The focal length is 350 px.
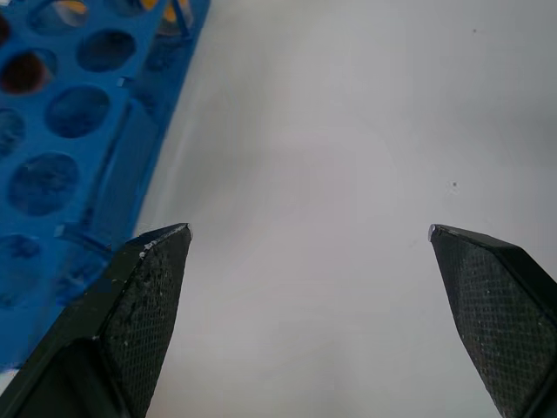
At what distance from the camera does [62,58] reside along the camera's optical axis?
15.6cm

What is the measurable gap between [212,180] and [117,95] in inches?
2.33

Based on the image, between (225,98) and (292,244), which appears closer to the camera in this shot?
(292,244)

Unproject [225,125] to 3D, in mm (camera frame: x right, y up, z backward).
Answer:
(-30, 48, -194)

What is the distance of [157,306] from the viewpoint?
75 mm

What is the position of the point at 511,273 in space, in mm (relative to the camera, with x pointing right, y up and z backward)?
(46, -13, -68)

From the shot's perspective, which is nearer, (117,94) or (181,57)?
(117,94)

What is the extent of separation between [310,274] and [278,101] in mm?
102

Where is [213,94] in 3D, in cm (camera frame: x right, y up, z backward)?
(-3.8, 6.8, -20.3)

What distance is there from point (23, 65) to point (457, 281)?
20.1 cm

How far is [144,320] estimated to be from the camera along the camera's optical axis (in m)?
0.069

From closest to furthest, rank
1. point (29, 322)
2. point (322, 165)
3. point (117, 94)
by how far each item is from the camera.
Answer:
point (29, 322) < point (117, 94) < point (322, 165)

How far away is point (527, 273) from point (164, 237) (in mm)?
78

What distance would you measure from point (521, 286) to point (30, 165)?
16.7cm

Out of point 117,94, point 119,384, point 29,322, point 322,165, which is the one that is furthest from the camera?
point 322,165

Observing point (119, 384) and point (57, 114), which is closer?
point (119, 384)

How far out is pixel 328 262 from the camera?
162 mm

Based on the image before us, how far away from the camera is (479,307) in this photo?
0.255 ft

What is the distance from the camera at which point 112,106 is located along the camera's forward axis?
0.146 meters

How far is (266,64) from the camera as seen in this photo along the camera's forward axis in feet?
0.686

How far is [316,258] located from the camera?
6.41 inches

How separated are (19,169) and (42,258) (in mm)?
40

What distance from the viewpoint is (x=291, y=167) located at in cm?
18.2
